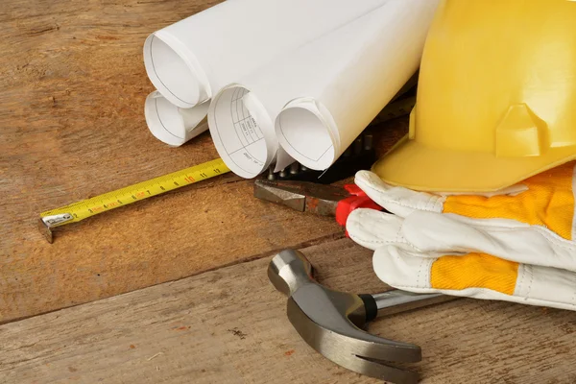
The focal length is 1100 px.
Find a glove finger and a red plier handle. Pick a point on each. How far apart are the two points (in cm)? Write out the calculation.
Glove finger: at (396, 196), depth ≈ 69.8 cm
Red plier handle: at (353, 204), depth ≈ 70.8 cm
Offset across the image ≈ 2.7 cm
Depth offset = 70.8 − 69.8 = 1.0 cm
Straight-line distance = √(offset across the image² + depth offset²) = √(2.7² + 1.0²) = 2.9 cm
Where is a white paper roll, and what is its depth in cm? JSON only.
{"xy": [174, 120], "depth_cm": 79.0}
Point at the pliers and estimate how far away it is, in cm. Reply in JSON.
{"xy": [315, 198], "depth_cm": 71.9}
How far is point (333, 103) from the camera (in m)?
0.700
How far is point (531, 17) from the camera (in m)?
0.667
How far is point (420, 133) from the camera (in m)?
0.739
